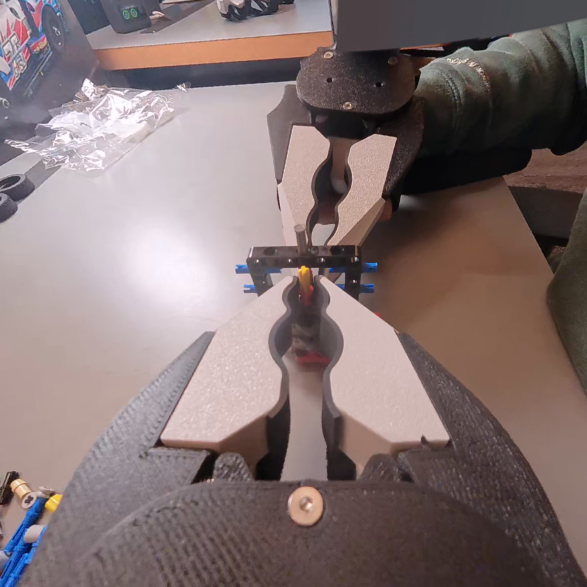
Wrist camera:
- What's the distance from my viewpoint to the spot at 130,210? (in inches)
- 13.7 inches
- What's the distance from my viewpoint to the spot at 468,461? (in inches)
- 2.3 inches
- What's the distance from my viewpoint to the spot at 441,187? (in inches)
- 11.9 inches
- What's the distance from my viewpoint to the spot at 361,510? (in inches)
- 1.9 inches
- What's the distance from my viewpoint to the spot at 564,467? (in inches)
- 5.6 inches
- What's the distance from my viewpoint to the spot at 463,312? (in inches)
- 8.2 inches
